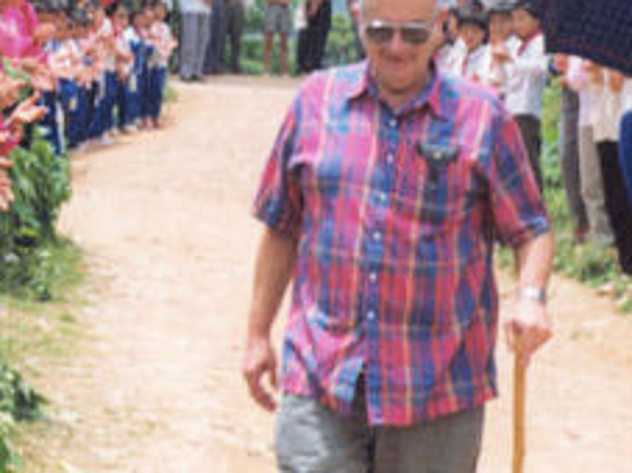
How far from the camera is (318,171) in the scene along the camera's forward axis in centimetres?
466

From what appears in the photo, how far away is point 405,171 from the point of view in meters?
4.61

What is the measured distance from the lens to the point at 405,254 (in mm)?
4557

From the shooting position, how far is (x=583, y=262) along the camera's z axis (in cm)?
1387

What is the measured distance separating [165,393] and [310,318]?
546 centimetres

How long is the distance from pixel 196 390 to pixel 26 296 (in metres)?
1.83

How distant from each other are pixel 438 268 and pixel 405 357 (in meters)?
0.23

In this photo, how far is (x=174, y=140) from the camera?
63.1 ft

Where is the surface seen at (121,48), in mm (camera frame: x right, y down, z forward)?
(-1899, -1836, 18842)

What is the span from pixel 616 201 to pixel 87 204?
14.4 ft

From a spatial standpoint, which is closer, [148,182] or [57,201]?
[57,201]

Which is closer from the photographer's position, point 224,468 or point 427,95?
point 427,95

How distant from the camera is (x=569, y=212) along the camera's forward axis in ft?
49.8

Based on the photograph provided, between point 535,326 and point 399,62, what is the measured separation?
0.71 metres

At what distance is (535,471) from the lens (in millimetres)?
9350

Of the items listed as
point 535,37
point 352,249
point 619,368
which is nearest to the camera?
point 352,249

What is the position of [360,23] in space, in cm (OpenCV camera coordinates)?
(11, -52, 468)

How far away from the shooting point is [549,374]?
450 inches

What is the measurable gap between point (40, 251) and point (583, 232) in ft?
14.5

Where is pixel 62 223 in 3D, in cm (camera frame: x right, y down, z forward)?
(-186, -10, 1428)

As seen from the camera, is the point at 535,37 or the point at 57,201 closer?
the point at 57,201

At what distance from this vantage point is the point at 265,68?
27987 mm

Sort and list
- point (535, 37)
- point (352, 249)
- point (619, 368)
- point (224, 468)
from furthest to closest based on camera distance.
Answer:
point (535, 37) → point (619, 368) → point (224, 468) → point (352, 249)
